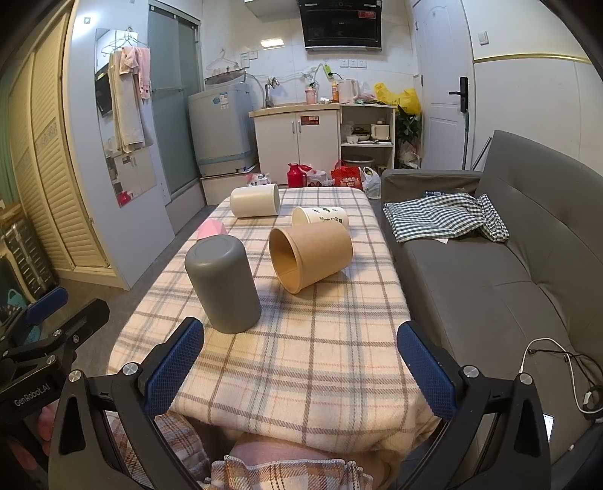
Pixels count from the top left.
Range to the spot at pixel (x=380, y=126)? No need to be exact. About 174 centimeters from the camera.
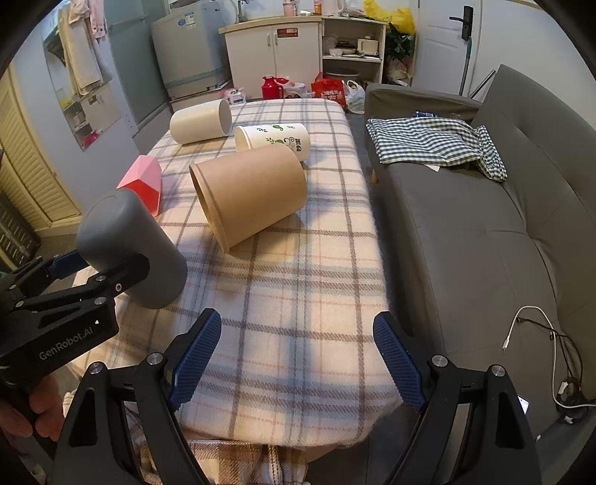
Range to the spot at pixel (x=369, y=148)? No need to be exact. About 83 centimeters from the camera.
